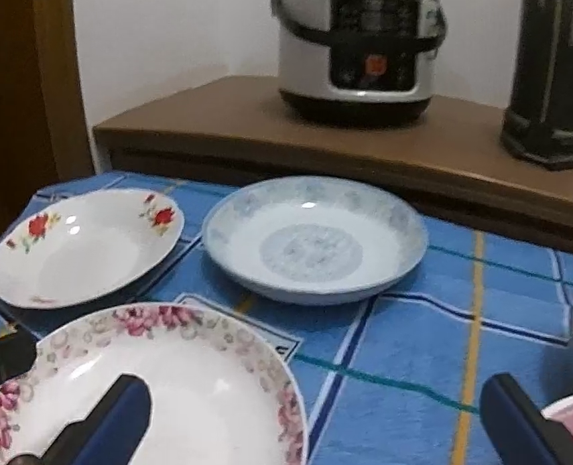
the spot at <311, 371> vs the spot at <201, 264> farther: The spot at <201, 264>
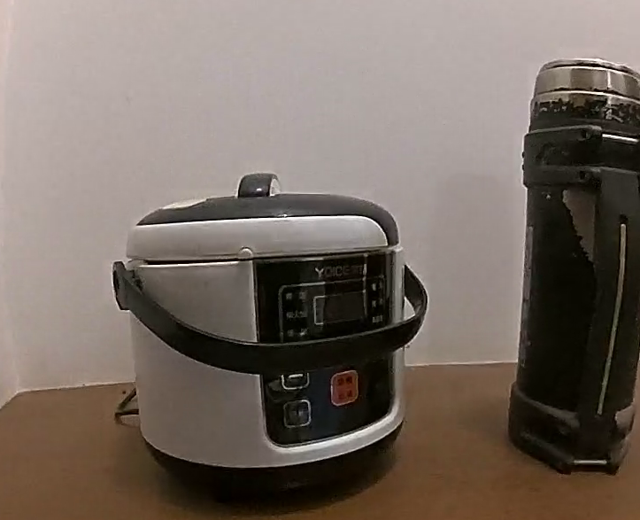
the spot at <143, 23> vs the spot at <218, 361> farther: The spot at <143, 23>
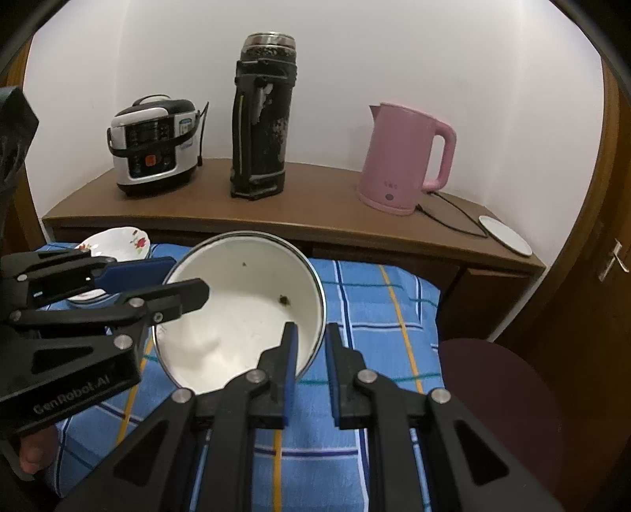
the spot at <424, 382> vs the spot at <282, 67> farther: The spot at <282, 67>
